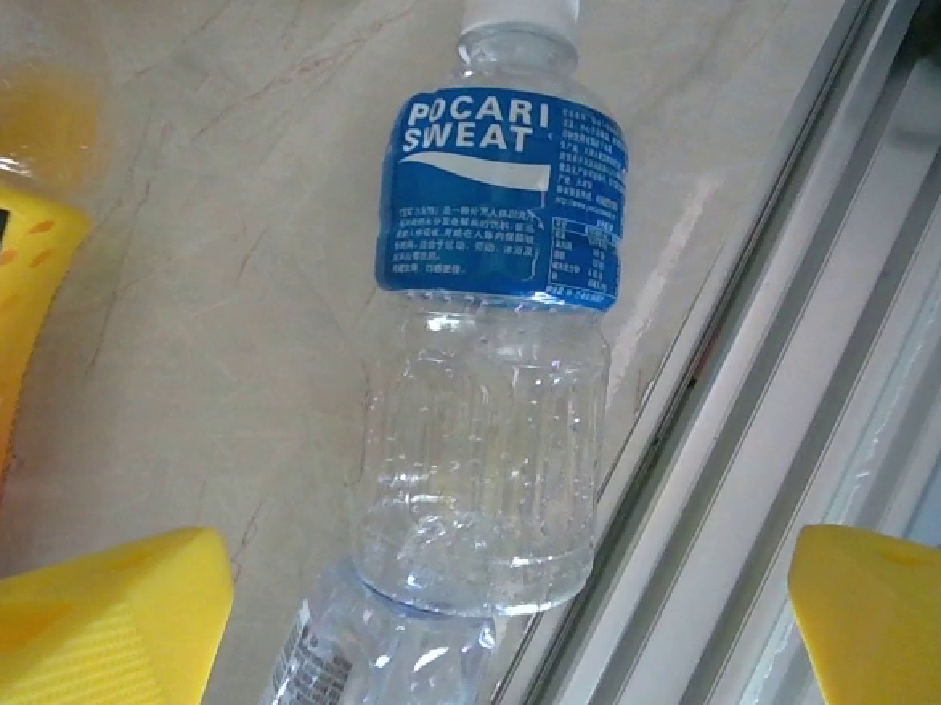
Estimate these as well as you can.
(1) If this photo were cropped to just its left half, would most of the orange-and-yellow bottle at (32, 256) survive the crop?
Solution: Yes.
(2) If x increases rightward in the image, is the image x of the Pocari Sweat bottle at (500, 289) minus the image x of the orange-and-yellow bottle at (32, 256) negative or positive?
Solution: Positive.
